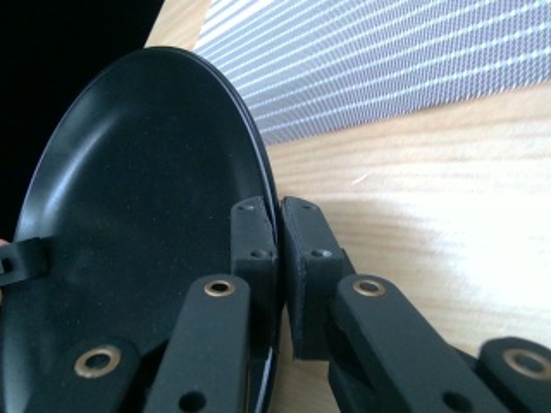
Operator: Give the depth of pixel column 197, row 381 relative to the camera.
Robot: Pixel column 197, row 381 sits 4.9 centimeters from the camera.
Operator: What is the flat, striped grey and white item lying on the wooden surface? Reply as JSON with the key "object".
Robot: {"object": "placemat"}
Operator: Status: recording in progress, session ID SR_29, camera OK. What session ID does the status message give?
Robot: The session ID is SR_29.
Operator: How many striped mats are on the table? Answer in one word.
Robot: One
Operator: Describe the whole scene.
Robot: A black gripper is pinching the rim of a round, dark dish that is tilted up on its side. Behind it is a light wooden surface with a striped grey and white woven mat on it. The top left corner of the view is very dark.
